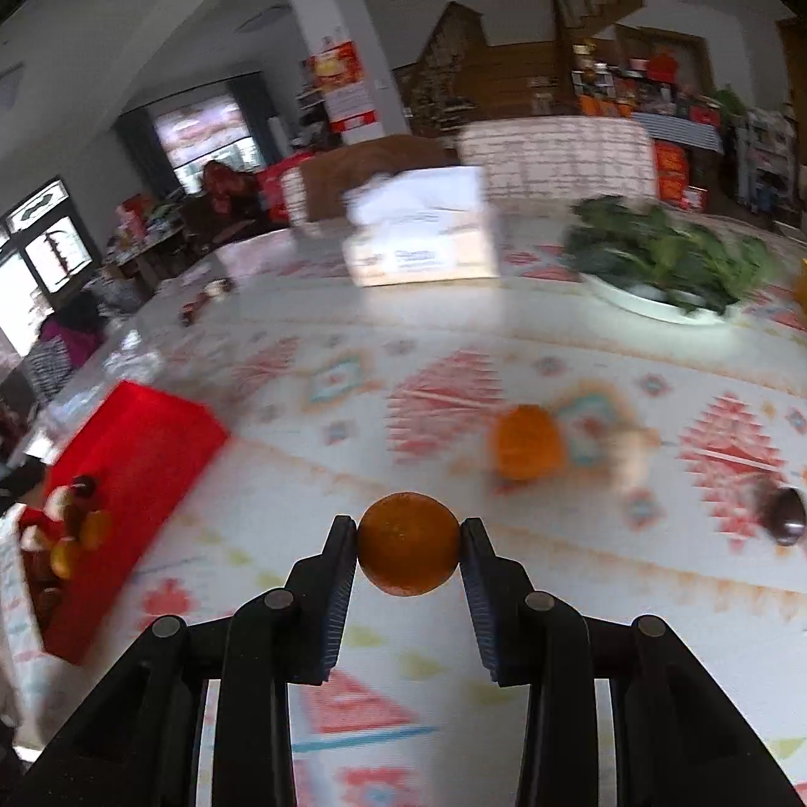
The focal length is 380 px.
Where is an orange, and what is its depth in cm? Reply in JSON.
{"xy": [408, 533], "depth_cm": 10.8}
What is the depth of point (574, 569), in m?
0.146
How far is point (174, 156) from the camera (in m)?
3.785
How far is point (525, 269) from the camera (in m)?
0.326
